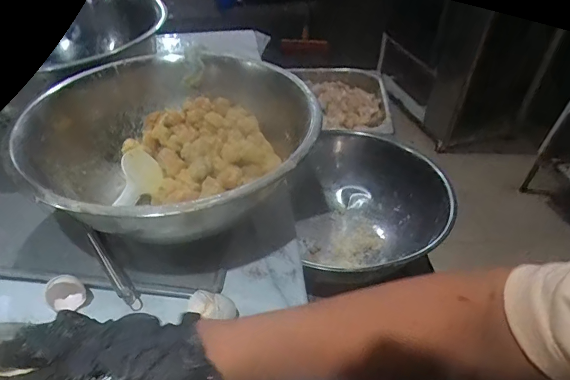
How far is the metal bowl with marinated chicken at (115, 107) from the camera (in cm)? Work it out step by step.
Endpoints: (7, 136), (318, 136)
Real size ≈ 38.2 cm
Size in the image = 318 − 7 = 311 px
Focal length ≈ 400 px
Distance = focal length × real size ÷ size in the image = 400 × 38.2 ÷ 311 = 49.1 cm
